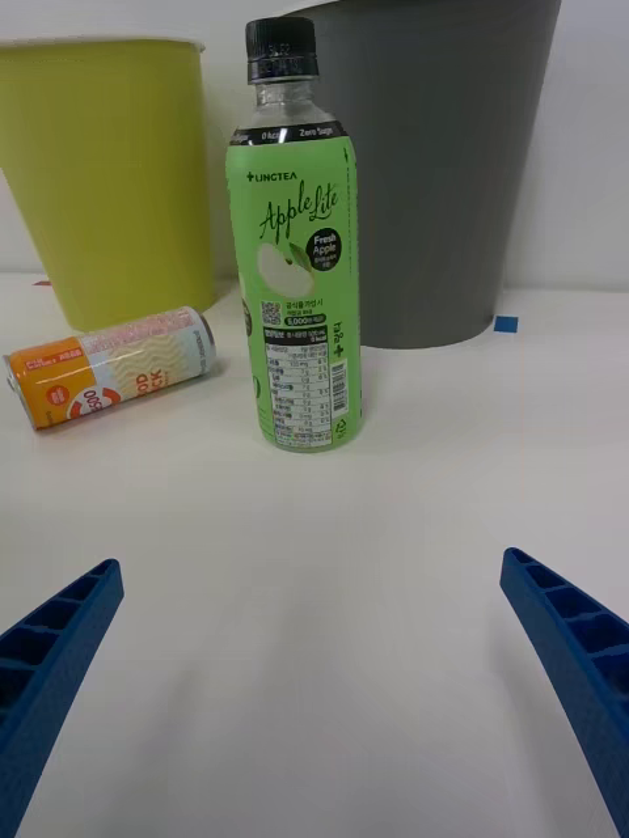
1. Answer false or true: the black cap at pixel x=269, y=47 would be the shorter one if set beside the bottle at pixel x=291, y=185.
True.
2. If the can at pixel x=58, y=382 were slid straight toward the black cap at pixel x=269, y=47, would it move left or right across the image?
Right.
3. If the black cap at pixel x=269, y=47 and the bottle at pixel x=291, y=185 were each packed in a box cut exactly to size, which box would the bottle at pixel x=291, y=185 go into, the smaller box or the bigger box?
The bigger box.
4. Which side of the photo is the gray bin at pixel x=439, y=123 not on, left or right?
Left.
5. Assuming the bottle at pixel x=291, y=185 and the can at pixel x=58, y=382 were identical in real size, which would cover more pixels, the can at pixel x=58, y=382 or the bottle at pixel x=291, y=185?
The bottle.
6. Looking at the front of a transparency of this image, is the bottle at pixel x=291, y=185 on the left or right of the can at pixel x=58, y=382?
Right.
